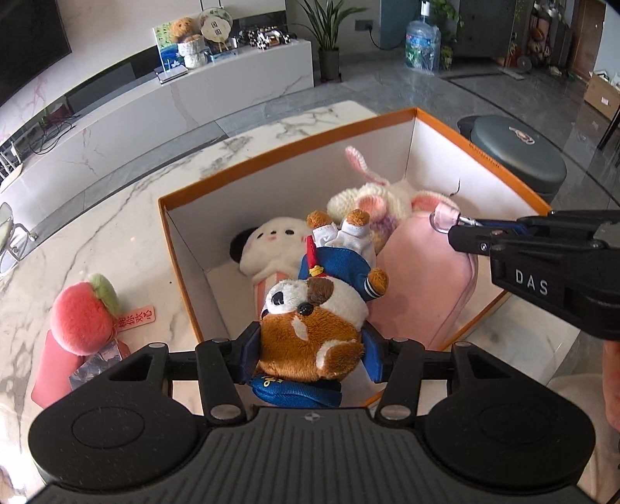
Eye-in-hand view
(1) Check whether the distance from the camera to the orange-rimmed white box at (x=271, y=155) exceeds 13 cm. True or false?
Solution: true
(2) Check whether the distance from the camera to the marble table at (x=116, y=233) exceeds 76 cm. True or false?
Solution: false
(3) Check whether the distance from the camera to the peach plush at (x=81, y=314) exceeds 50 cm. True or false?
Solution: false
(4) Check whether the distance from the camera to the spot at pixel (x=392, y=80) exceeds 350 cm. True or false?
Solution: false
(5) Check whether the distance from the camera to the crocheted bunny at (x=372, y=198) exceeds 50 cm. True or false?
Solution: false
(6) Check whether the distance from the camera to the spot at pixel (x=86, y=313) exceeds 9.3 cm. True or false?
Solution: true
